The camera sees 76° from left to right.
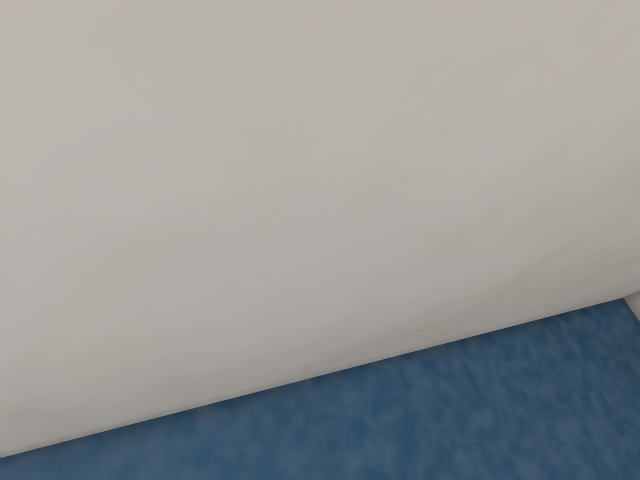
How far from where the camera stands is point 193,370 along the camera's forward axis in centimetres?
49.4

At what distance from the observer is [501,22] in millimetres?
176

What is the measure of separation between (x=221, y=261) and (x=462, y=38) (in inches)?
7.65

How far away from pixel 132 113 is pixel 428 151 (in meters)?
0.16

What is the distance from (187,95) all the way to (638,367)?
1505 mm

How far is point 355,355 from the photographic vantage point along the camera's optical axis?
2.450 ft

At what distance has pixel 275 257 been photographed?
0.30 metres

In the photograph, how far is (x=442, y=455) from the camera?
0.82m

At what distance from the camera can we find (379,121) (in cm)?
20.7

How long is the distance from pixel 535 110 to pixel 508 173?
68 mm

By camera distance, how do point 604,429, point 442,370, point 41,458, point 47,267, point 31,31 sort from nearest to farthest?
point 31,31
point 47,267
point 41,458
point 442,370
point 604,429

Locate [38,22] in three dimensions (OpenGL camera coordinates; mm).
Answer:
(-82, 64, -120)

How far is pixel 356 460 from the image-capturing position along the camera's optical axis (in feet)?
2.47

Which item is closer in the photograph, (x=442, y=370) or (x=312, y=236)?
(x=312, y=236)

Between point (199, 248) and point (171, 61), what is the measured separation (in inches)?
5.29

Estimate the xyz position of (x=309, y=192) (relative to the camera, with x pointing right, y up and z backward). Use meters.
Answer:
(-0.006, 0.028, -0.242)

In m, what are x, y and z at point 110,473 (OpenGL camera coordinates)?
(-0.309, -0.345, -0.607)

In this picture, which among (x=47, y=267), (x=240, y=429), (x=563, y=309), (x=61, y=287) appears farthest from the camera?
(x=563, y=309)

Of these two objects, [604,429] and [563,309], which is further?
[563,309]

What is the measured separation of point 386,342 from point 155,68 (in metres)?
0.66

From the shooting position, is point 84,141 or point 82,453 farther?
point 82,453

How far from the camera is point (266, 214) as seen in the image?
24.8 cm

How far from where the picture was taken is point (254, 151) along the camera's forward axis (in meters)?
0.20
